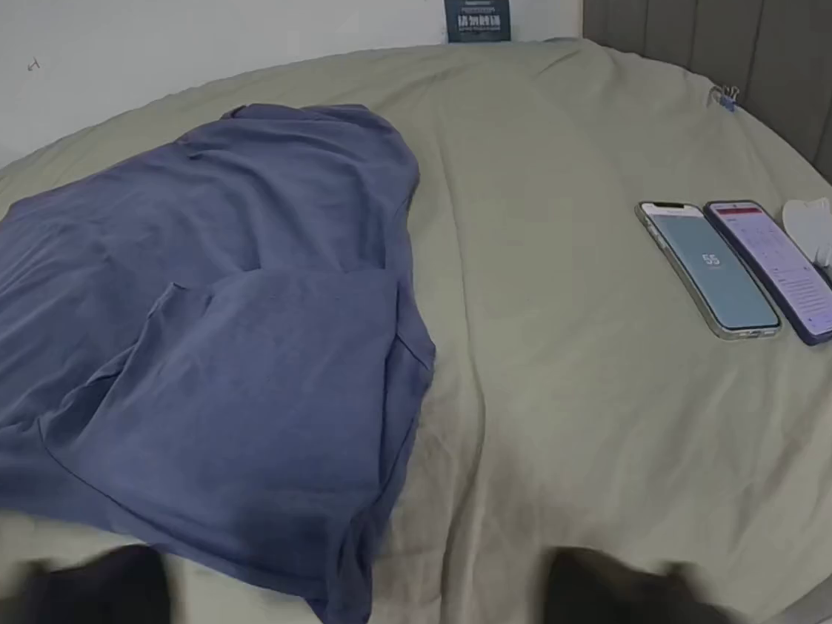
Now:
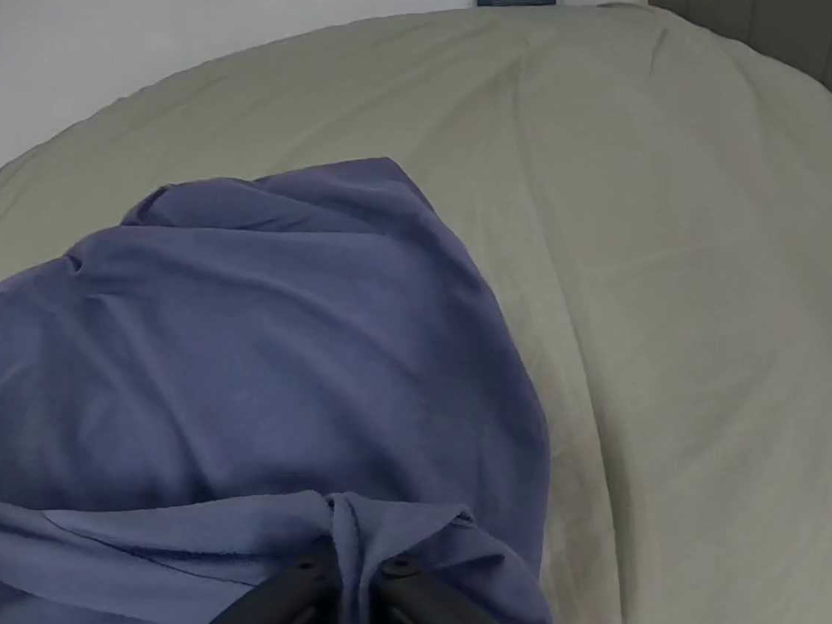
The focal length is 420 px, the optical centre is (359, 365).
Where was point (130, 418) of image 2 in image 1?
[222, 182]
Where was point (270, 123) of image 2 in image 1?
[295, 99]
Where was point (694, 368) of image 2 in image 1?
[501, 161]
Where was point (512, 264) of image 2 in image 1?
[414, 136]
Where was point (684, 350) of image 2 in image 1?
[497, 156]
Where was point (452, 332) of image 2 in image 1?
[378, 145]
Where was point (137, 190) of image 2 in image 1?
hidden
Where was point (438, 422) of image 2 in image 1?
[368, 166]
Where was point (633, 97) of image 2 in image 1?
[517, 81]
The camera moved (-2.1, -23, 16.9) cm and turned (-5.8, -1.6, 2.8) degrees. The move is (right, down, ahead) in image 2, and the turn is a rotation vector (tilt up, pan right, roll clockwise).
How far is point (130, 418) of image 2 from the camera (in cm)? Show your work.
In image 1: (222, 182)
Lens distortion: too large to triangulate
Depth by eye ~ 18.0 cm
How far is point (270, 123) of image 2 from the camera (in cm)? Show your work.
In image 1: (295, 99)
Lens distortion: too large to triangulate
Depth by eye ~ 34.7 cm
